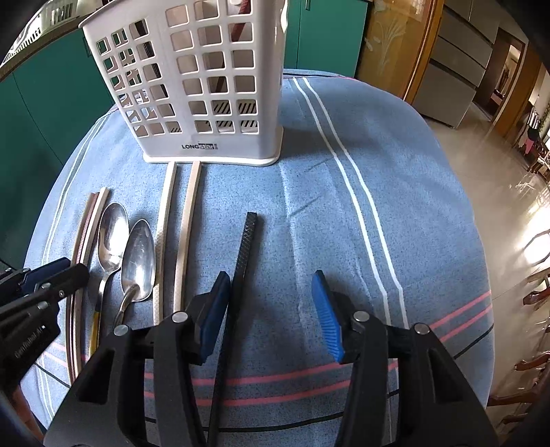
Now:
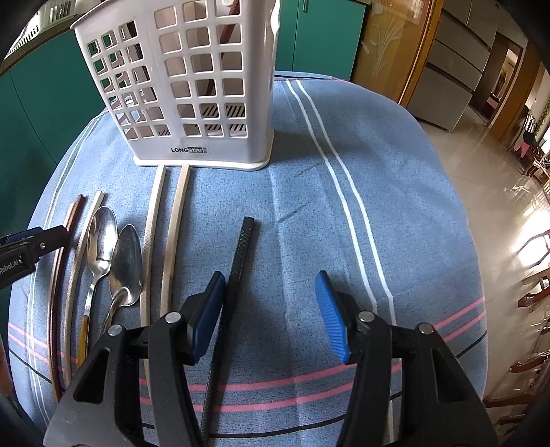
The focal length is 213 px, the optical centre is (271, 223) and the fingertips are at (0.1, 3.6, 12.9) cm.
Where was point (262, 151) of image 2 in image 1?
[272, 147]
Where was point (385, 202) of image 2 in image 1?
[393, 196]
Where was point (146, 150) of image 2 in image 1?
[156, 147]
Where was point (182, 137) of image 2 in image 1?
[193, 134]
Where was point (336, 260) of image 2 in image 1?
[347, 252]
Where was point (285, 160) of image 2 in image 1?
[294, 156]
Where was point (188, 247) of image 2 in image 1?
[200, 242]
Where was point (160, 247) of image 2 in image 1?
[173, 241]
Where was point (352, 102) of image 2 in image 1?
[359, 100]
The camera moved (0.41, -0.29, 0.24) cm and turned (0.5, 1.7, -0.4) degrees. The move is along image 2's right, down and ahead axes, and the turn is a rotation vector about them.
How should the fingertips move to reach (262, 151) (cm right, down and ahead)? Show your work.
In image 1: (272, 147)
Lens distortion: small
Corrected for the turn = (272, 147) rotated by (-0.5, -1.7, 0.4) degrees = (266, 149)
Parallax in x = 266 - 262 = 4 px, too small to triangulate
Depth ~ 16.2 cm
Right of the camera ~ -0.8 cm
Down from the camera ~ -5.7 cm
From the fingertips = (right, down, depth) - fingertips = (-0.8, -5.7, 16.2) - (0.1, 3.6, 12.9) = (-0.9, -9.3, 3.3) cm
Between the fingers? no
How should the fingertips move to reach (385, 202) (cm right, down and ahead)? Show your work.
In image 1: (393, 196)
Lens distortion: too large to triangulate
Depth ~ 16.1 cm
Right of the camera ~ 9.6 cm
Down from the camera ~ -1.8 cm
From the fingertips = (right, down, depth) - fingertips = (9.6, -1.8, 16.1) - (0.1, 3.6, 12.9) = (9.5, -5.4, 3.2) cm
Between the fingers? no
